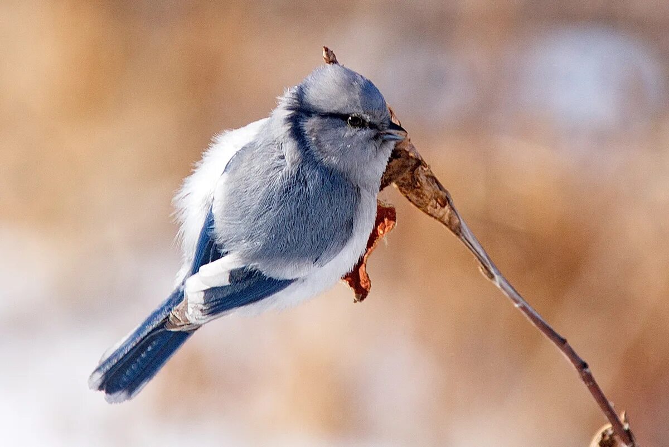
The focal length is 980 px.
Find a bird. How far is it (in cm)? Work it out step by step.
Position in the image: (267, 217)
Endpoints: (107, 399), (377, 89)
Size in the image = sqrt((377 - 107)**2 + (399 - 89)**2) = 411 px
Physical size ~ 11.7 cm
Distance = focal length * physical size / size in the image = 980 * 11.7 / 411 = 27.9 cm
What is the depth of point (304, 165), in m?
0.279
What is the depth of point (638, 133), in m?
0.396
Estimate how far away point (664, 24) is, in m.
0.400
